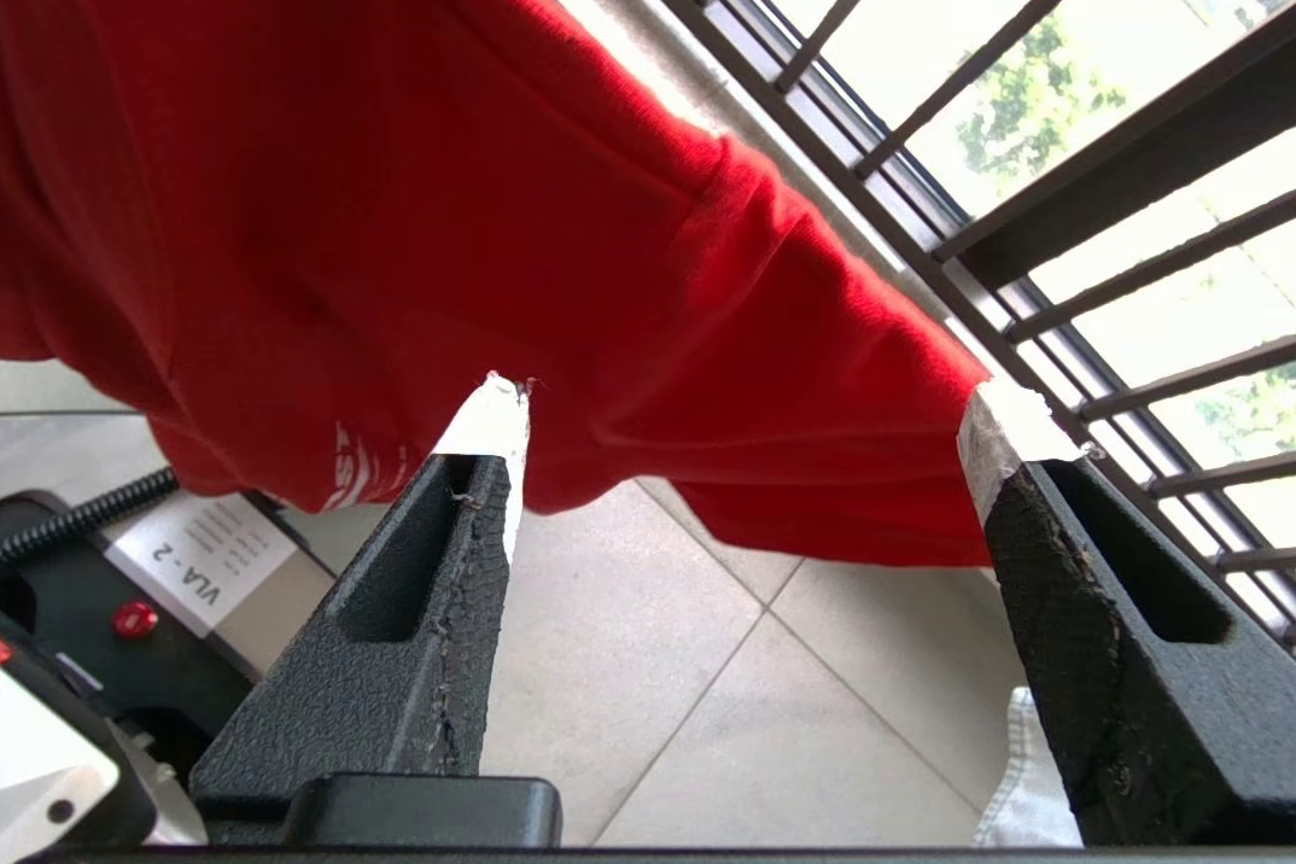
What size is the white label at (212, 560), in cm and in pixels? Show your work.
True span ≈ 10.2 cm
Edges: (157, 505), (247, 595)
Span in pixels = √((247 − 157)² + (595 − 505)²) = 127 px
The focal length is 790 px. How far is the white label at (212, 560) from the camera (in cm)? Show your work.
Depth = focal length × true span / span in pixels = 790 × 10.2 / 127 = 63.4 cm
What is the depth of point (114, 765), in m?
0.417
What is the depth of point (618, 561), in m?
1.014
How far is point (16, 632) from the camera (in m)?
0.448
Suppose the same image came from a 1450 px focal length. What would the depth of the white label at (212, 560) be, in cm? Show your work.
Depth = focal length × true span / span in pixels = 1450 × 10.2 / 127 = 116.5 cm
